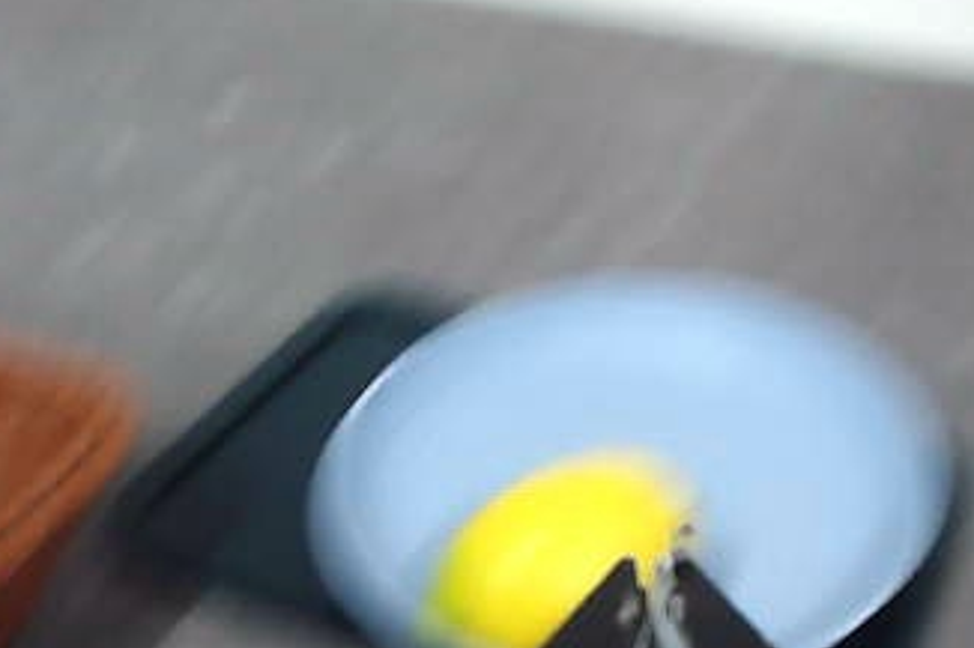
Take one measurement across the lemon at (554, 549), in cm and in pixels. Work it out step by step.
True span ~ 8.2 cm
Edge pixels: (432, 635), (664, 473)
Span in pixels = sqrt((664 - 432)**2 + (635 - 473)**2) = 283 px
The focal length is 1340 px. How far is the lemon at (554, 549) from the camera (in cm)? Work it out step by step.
Distance = focal length * true span / span in pixels = 1340 * 8.2 / 283 = 38.8 cm
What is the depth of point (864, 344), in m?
0.564
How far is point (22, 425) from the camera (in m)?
0.427
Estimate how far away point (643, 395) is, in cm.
50.7
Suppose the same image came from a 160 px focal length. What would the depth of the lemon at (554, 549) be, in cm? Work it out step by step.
Distance = focal length * true span / span in pixels = 160 * 8.2 / 283 = 4.6 cm
